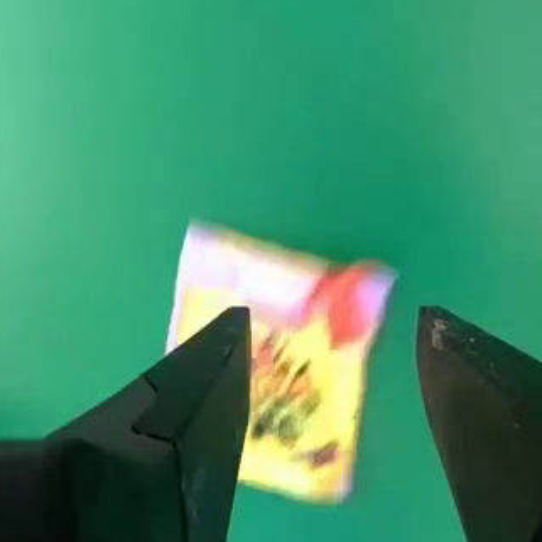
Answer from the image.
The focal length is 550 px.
**Estimate the camera's range to the yellow candy packet at pixel x=284, y=382. Answer in centimeters. Leave out the unit.**
19

**what in-plane offset gets the end effector aligned with the yellow candy packet at pixel x=284, y=382 in the wrist cam view
Answer in centimeters.**
left 1, then down 5

